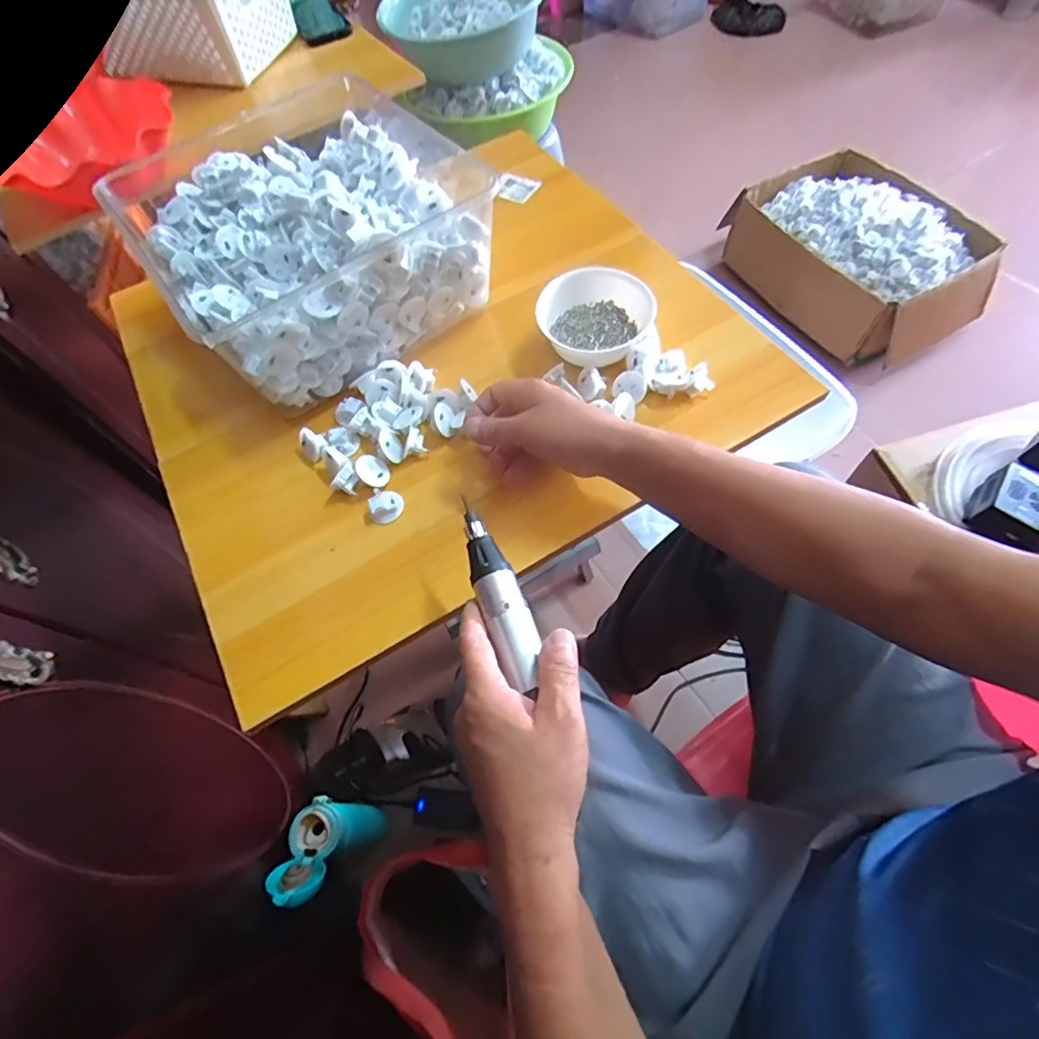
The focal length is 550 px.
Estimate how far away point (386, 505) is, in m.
0.497
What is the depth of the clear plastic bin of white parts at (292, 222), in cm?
56.8
